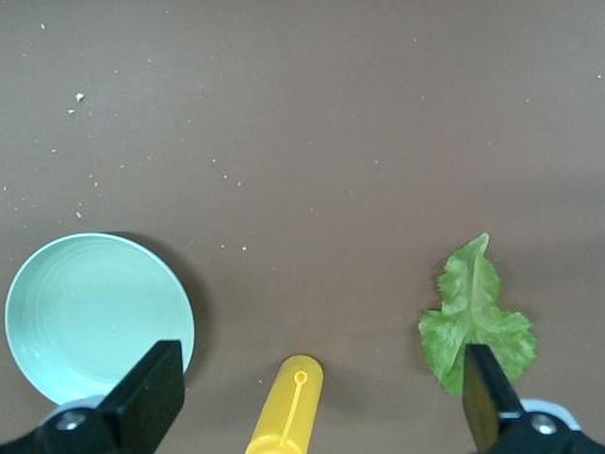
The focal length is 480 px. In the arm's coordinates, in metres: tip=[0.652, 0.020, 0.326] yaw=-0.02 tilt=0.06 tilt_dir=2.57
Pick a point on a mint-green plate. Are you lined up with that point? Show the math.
Mint-green plate: pixel (98, 314)
Spot straight below the gripper: (361, 211)
Gap right in the image ≈ -0.282 m
Gap up in the image ≈ -0.109 m
Image right, in the arm's axes = (cos(yaw), sin(yaw)) = (cos(-0.02), sin(-0.02)) = (1.000, -0.020)
Image up, in the arm's axes = (-sin(yaw), cos(yaw)) = (0.020, 1.000)
Move = gap right * image right + gap up * image up = -0.282 * (1.000, -0.020) + (-0.109) * (0.020, 1.000) = (-0.284, -0.103) m
Target = tip + move = (0.652, 0.020) + (-0.284, -0.103) = (0.368, -0.083) m
Distance to move = sqrt((-0.284)^2 + (-0.103)^2) = 0.302 m
Lined up (within 0.02 m)? 0.302 >= 0.02, so no
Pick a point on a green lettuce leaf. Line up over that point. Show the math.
Green lettuce leaf: pixel (475, 322)
Spot straight below the gripper: (361, 211)
Gap right in the image ≈ 0.114 m
Gap up in the image ≈ -0.112 m
Image right, in the arm's axes = (cos(yaw), sin(yaw)) = (cos(-0.02), sin(-0.02)) = (1.000, -0.020)
Image up, in the arm's axes = (-sin(yaw), cos(yaw)) = (0.020, 1.000)
Move = gap right * image right + gap up * image up = 0.114 * (1.000, -0.020) + (-0.112) * (0.020, 1.000) = (0.112, -0.114) m
Target = tip + move = (0.652, 0.020) + (0.112, -0.114) = (0.764, -0.094) m
Distance to move = sqrt(0.112^2 + (-0.114)^2) = 0.160 m
Lined up to begin with (within 0.02 m)? 0.160 >= 0.02, so no
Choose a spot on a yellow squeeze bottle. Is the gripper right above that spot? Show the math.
Yellow squeeze bottle: pixel (285, 421)
Spot straight below the gripper: (361, 211)
Gap right in the image ≈ -0.061 m
Gap up in the image ≈ -0.156 m
Image right, in the arm's axes = (cos(yaw), sin(yaw)) = (cos(-0.02), sin(-0.02)) = (1.000, -0.020)
Image up, in the arm's axes = (-sin(yaw), cos(yaw)) = (0.020, 1.000)
Move = gap right * image right + gap up * image up = -0.061 * (1.000, -0.020) + (-0.156) * (0.020, 1.000) = (-0.064, -0.155) m
Target = tip + move = (0.652, 0.020) + (-0.064, -0.155) = (0.588, -0.135) m
Distance to move = sqrt((-0.064)^2 + (-0.155)^2) = 0.168 m
Lined up (within 0.02 m)? 0.168 >= 0.02, so no
